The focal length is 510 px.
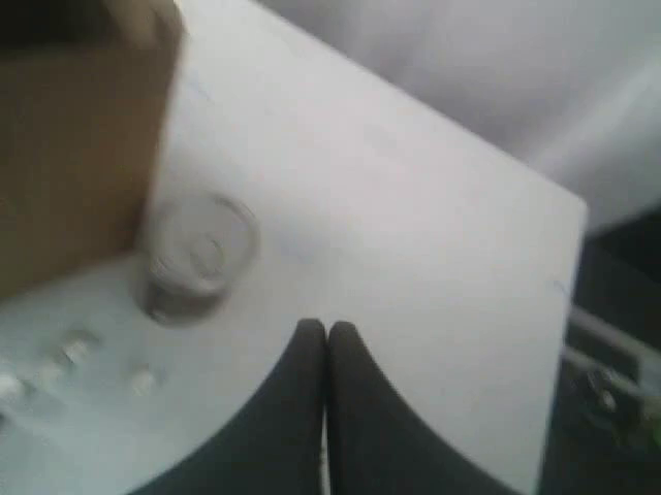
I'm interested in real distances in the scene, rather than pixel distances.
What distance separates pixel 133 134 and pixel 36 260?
0.134 meters

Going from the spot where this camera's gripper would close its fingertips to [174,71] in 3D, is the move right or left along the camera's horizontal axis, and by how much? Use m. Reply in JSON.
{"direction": "left", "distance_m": 0.074}

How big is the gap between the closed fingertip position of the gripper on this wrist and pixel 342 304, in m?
0.365

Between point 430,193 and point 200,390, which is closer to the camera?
point 200,390

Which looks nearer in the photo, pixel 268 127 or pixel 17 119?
pixel 17 119

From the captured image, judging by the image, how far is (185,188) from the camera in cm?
48.5

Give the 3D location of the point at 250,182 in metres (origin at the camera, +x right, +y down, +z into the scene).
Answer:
(-0.080, -0.043, 0.513)

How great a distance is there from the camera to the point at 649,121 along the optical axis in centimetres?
61.0

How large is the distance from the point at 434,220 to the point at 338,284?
14.8 cm

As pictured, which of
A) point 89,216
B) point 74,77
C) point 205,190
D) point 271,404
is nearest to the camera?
point 271,404

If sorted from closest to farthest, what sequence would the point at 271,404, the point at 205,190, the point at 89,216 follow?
the point at 271,404, the point at 89,216, the point at 205,190

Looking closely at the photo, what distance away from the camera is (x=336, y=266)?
0.499 metres

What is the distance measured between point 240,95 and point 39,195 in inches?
12.71

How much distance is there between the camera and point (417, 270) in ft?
1.737

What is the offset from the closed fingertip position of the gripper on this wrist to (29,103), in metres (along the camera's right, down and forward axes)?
(-0.118, -0.080, 0.083)

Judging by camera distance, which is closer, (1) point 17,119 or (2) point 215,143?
(1) point 17,119

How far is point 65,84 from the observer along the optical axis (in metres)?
0.206

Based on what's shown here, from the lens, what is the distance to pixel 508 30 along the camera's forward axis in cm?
59.0

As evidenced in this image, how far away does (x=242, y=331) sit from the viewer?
43.9cm

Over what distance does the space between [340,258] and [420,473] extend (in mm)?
442

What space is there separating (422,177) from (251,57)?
24.4 cm

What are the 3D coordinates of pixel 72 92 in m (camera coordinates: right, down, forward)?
(-0.106, -0.055, 0.213)

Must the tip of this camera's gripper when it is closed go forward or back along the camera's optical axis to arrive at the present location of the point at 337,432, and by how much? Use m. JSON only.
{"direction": "back", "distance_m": 0.032}

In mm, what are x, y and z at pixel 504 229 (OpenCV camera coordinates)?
(204, 6, 597)

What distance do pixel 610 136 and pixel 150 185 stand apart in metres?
0.571

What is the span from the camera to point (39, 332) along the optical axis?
1.272 ft

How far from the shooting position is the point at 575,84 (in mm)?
609
